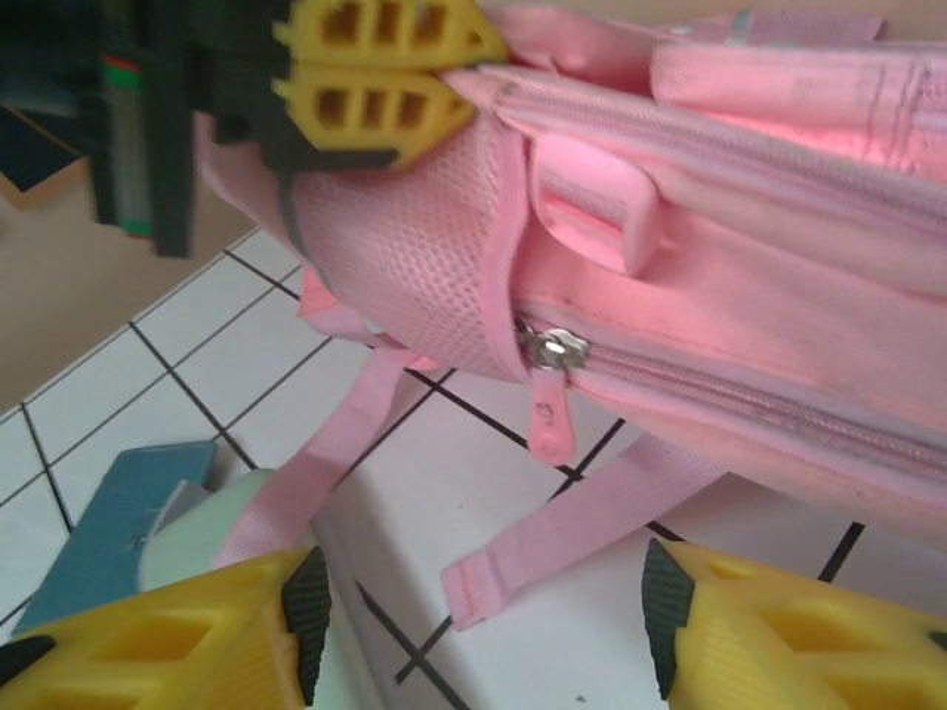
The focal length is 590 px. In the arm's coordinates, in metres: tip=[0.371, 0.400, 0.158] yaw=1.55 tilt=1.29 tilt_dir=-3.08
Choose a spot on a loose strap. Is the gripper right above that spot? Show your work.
Loose strap: pixel (577, 509)
Spot straight below the gripper: below the picture
Error right in the picture: about 0.002 m
Error up in the picture: about 0.088 m
Picture right, in the arm's axes = (cos(yaw), sin(yaw)) = (cos(1.55), sin(1.55)) = (0.021, 1.000)
Picture up, in the arm's axes = (-sin(yaw), cos(yaw)) = (-1.000, 0.021)
Move = error right * picture right + error up * picture up = 0.002 * (0.021, 1.000) + 0.088 * (-1.000, 0.021) = (-0.088, 0.004) m
New position = tip + move = (0.371, 0.400) + (-0.088, 0.004) = (0.283, 0.404) m
Length of the move = sqrt((-0.088)^2 + 0.004^2) = 0.088 m
Lined up (within 0.02 m)? 0.088 >= 0.02, so no
